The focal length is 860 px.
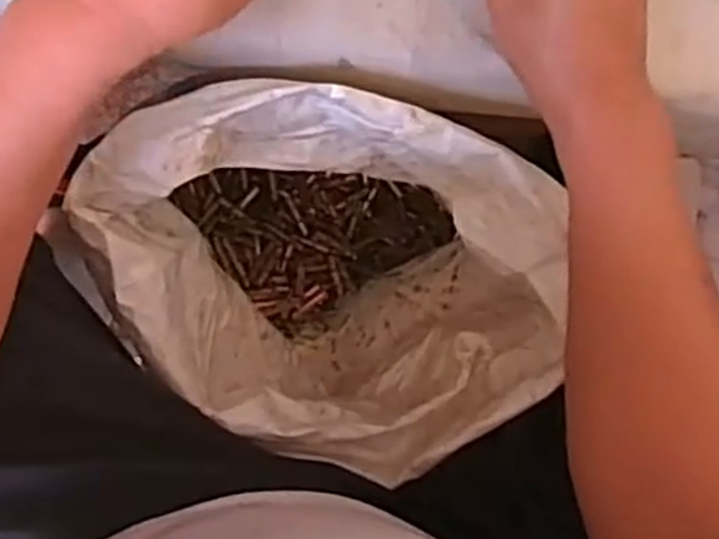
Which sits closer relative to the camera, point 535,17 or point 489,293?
point 535,17

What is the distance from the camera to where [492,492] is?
534 millimetres

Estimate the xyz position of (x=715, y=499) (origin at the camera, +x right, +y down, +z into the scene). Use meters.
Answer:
(0.160, 0.103, 0.396)

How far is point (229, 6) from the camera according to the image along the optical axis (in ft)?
1.181

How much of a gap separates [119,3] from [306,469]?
0.338 metres

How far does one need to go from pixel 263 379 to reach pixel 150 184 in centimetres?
23.0

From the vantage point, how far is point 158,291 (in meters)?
0.508

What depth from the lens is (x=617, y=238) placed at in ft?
1.416

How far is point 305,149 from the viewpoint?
1.663 ft

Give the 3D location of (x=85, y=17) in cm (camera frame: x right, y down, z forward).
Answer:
(-10.7, -9.9, 33.2)

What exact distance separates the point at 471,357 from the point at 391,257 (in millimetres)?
281

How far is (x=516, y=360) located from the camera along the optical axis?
58.7 cm

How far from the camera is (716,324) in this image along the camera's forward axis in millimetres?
426

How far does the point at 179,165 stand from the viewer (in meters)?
0.470

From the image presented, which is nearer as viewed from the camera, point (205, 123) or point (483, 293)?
point (205, 123)

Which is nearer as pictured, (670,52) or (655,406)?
(655,406)

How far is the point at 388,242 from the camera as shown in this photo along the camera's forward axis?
0.876 meters

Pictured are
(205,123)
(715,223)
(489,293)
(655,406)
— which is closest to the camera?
(655,406)

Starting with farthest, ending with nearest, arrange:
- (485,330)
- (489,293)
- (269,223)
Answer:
(269,223) > (489,293) > (485,330)

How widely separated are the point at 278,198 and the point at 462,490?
370 millimetres

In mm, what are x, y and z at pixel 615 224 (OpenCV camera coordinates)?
(126, -22, 431)

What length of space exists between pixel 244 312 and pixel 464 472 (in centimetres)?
20.2

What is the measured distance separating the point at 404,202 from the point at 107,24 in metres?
0.566
